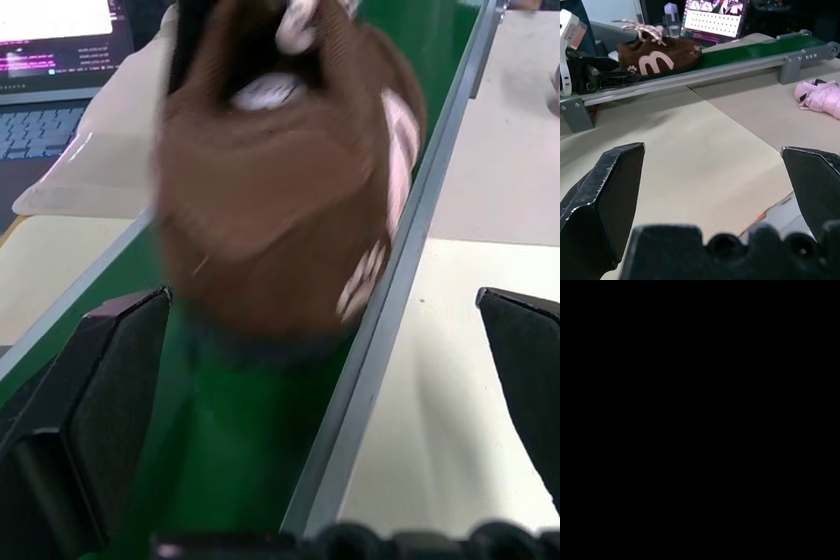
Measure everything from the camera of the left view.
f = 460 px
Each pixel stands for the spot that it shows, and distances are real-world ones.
### How far is point (459, 210) from point (536, 89)?
18.7 centimetres.

### If you measured from the camera, would point (486, 232) or point (536, 89) be closer?
Point (486, 232).

### What's the range from the camera to point (528, 301)?
9.0 centimetres.

### Depth check: is point (530, 315) in front of point (82, 239) from the camera's point of view? True or false?
True.

### Range to point (434, 463)?
15.7 centimetres.

### In this picture, how far from the camera is point (459, 210)?
26.0 centimetres.

### what is distance between point (530, 315) and point (434, 463)
9.1 centimetres.

